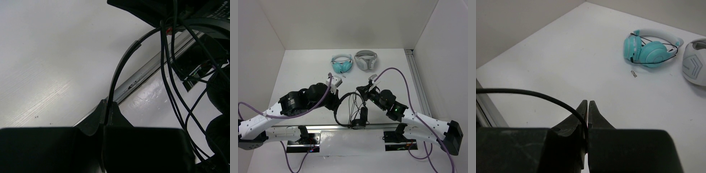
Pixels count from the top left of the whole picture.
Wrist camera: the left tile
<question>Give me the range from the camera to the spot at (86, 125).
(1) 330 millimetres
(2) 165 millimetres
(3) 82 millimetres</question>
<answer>3</answer>
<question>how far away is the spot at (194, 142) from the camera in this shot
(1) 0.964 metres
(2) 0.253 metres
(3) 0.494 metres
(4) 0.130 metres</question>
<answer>3</answer>
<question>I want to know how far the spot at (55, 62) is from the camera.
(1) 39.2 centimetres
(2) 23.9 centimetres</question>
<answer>1</answer>
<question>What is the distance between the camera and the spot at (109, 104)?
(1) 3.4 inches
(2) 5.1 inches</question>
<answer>2</answer>
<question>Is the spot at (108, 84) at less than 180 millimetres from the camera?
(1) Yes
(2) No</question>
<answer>2</answer>
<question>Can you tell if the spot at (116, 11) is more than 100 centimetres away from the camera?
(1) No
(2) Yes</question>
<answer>1</answer>
